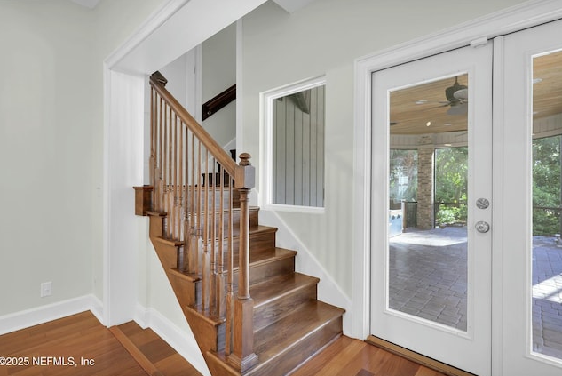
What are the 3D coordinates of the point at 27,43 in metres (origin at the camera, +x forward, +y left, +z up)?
(2.43, 2.14, 1.23)

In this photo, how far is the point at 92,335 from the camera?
228cm

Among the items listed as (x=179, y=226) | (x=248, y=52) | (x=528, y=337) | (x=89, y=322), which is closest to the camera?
(x=528, y=337)

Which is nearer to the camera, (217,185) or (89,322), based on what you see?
(89,322)

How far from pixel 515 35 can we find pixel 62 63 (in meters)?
3.45

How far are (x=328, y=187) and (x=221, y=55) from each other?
269 cm

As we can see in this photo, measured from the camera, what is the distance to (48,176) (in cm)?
255

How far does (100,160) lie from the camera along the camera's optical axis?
2574 mm

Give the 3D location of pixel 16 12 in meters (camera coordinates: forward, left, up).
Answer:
(2.37, 2.18, 1.44)

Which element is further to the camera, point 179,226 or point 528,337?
point 179,226

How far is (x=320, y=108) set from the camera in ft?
8.37

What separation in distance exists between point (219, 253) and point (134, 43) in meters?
1.58

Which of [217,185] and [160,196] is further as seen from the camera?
[217,185]

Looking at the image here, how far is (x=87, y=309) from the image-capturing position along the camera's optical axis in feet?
9.00

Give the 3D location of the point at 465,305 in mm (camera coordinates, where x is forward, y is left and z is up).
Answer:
(1769, -1138, -722)

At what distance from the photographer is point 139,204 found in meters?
2.43

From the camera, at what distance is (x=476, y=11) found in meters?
1.63

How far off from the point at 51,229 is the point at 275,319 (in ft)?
7.13

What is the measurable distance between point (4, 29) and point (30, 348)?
2.49 m

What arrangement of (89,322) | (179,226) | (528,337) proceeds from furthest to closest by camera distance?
(89,322) > (179,226) > (528,337)

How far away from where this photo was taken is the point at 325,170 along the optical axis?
7.79 feet

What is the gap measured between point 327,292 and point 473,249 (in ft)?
3.56

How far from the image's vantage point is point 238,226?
8.08ft
